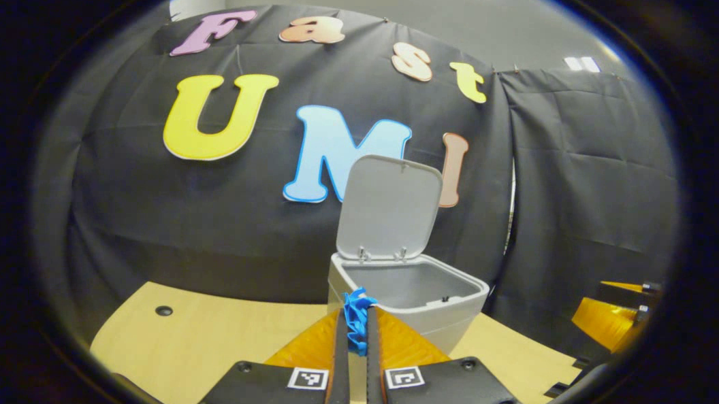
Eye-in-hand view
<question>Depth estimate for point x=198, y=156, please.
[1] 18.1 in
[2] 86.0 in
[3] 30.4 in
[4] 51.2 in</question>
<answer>[1] 18.1 in</answer>
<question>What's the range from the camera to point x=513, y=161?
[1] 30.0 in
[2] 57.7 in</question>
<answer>[1] 30.0 in</answer>
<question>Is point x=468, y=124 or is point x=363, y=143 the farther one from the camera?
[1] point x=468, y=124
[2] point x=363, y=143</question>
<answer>[1] point x=468, y=124</answer>
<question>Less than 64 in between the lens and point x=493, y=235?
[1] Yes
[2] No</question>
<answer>[1] Yes</answer>
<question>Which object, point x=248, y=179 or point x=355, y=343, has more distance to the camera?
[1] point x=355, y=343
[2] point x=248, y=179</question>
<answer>[2] point x=248, y=179</answer>
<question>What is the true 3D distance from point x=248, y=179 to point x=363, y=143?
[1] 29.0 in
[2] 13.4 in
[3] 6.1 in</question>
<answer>[2] 13.4 in</answer>
